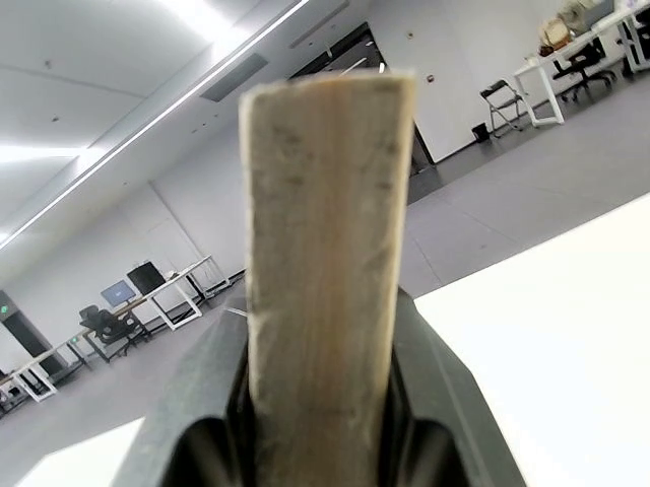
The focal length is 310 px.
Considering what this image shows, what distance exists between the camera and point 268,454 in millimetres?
61

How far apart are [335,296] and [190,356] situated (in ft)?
0.105

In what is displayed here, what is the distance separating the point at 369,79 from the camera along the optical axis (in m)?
0.047

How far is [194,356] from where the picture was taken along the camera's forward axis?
6.2 cm

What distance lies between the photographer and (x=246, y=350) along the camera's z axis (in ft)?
0.211

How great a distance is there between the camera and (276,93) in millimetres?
48

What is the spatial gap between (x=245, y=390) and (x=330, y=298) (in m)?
0.025

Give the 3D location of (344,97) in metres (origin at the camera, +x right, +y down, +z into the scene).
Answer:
(0.003, -0.025, 0.048)

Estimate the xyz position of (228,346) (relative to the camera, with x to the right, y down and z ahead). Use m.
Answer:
(-0.020, 0.018, 0.064)

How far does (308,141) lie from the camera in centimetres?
5.0

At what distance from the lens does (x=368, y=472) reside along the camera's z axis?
62mm

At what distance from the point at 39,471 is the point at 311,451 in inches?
34.69

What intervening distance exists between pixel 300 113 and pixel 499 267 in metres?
0.413

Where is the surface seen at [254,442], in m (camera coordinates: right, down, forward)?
(-0.014, 0.036, 0.061)

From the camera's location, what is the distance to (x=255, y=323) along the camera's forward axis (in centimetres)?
5.8

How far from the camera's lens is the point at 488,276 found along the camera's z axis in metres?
0.386

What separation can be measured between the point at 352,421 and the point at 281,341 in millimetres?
21
